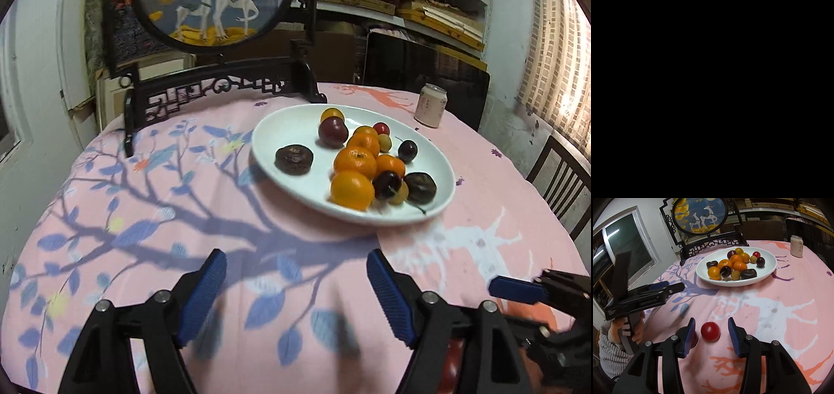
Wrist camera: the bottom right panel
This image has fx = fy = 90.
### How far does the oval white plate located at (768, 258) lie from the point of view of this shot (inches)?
Around 9.6in.

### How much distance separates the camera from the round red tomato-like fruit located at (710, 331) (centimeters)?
It's about 13.3cm away.

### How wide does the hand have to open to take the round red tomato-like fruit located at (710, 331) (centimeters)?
About 3.0cm across.

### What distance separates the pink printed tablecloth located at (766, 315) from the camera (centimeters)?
Estimated at 14.3cm.

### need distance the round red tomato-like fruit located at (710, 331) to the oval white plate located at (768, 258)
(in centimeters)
Around 27.8cm.

